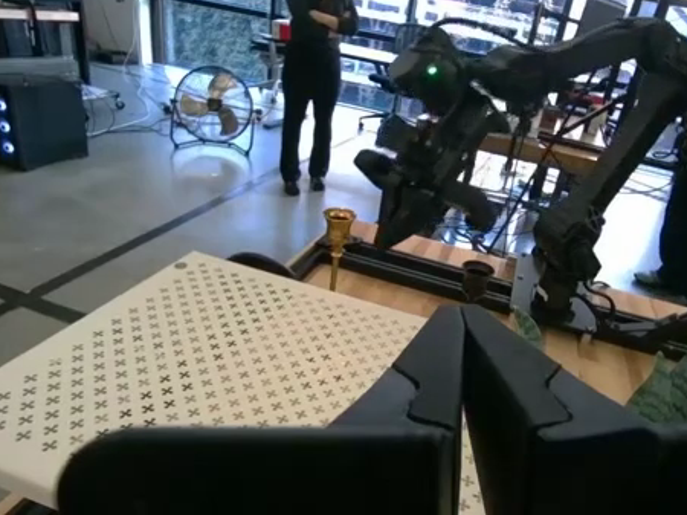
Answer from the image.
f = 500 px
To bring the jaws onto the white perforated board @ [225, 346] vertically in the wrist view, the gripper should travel 13.0 centimeters down.
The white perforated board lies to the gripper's left.
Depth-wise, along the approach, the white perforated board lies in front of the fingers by 20.5 centimeters.
